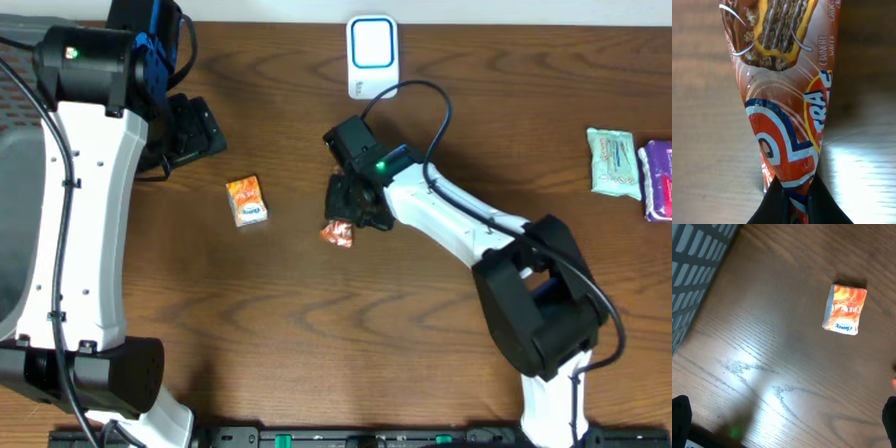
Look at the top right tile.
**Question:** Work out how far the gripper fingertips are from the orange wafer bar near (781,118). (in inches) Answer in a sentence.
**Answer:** The orange wafer bar near (781,118) sits 1.6in from the gripper's fingertips.

